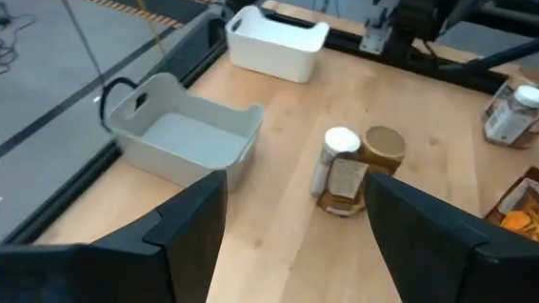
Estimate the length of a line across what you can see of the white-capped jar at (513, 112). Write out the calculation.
Actual span: about 5.6 cm
Edges: (503, 102), (527, 127)
Apparent span = sqrt((527 - 503)^2 + (127 - 102)^2) = 35 px
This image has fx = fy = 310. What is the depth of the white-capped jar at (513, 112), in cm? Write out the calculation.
Depth = focal length * actual span / apparent span = 310 * 5.6 / 35 = 49.6 cm
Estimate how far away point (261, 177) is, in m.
0.470
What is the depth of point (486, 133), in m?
0.572
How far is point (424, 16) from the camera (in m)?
0.626
